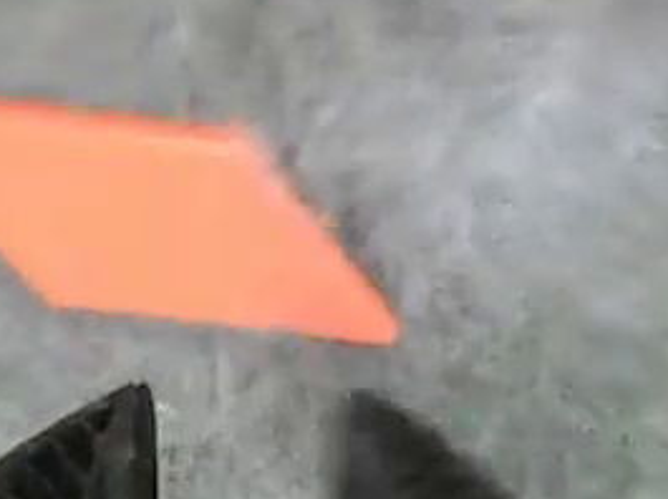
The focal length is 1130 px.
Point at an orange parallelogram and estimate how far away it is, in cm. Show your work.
Position in the image: (132, 212)
Edge pixels: (119, 313), (142, 117)
Size in the image = sqrt((142 - 119)^2 + (313 - 117)^2) = 197 px
Real size: about 2.8 cm
Distance from the camera = focal length * real size / size in the image = 1130 * 2.8 / 197 = 16.1 cm
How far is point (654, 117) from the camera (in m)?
0.15
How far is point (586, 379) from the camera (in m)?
0.17
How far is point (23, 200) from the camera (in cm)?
15.1
